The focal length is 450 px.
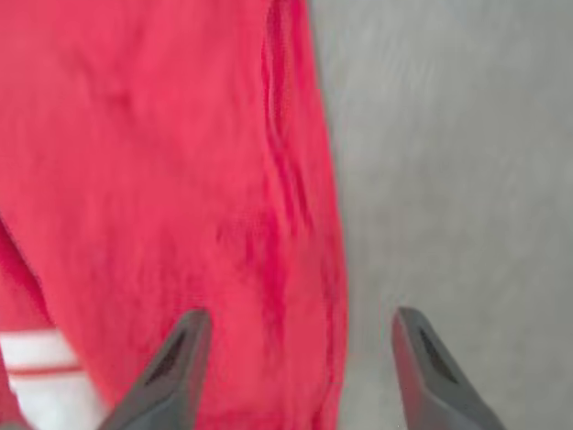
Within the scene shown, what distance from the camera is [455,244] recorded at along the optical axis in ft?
0.53

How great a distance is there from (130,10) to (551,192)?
0.525 ft

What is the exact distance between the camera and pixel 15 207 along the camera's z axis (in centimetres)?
16.4

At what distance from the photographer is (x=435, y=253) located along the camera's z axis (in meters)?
0.16

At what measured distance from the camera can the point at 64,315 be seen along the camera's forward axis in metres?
0.16

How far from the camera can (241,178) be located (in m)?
0.16

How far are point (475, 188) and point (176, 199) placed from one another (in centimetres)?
10.8

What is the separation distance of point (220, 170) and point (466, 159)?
3.46 inches

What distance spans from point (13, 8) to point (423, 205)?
167 mm

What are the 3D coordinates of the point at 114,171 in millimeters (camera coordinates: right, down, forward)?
(-62, -15, 166)

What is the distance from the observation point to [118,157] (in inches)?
6.52

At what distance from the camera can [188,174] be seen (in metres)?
0.17

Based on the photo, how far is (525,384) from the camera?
0.16 metres

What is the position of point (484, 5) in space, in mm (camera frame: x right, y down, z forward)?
(71, -75, 165)
